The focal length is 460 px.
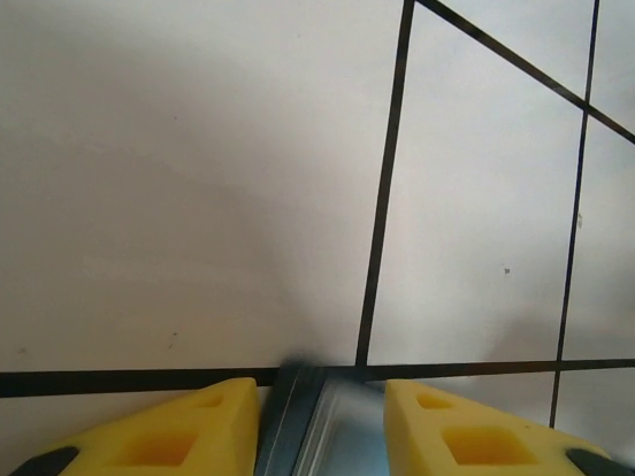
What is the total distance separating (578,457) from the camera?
6.1 cm

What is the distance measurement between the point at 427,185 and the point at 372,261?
0.092 ft

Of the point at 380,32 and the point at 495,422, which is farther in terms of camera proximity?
the point at 380,32

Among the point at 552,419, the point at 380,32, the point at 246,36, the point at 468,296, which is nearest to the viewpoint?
the point at 246,36

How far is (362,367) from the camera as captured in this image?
11.3 cm

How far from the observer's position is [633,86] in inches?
7.89

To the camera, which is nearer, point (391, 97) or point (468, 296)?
point (391, 97)

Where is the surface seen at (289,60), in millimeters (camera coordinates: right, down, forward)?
(-6, -38, 98)

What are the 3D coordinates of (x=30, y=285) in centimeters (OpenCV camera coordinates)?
(-4.6, 0.8, 7.2)

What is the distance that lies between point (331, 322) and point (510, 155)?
8.5cm

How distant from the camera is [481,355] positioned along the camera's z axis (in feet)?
0.465

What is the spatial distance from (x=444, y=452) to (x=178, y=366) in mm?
50

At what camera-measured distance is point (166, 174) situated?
8.3cm

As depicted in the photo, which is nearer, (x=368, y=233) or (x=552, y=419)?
(x=368, y=233)

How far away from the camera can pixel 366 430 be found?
115 mm

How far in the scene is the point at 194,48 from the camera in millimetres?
86

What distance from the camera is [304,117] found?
0.100 metres

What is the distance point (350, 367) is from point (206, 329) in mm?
39

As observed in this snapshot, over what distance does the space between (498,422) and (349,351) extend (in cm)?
4.5

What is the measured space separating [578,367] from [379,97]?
14.0cm

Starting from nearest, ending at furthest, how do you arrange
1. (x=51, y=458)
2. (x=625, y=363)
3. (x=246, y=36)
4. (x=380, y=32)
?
1. (x=51, y=458)
2. (x=246, y=36)
3. (x=380, y=32)
4. (x=625, y=363)

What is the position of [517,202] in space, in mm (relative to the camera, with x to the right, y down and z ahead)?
(66, -12, 150)

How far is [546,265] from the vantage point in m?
0.163
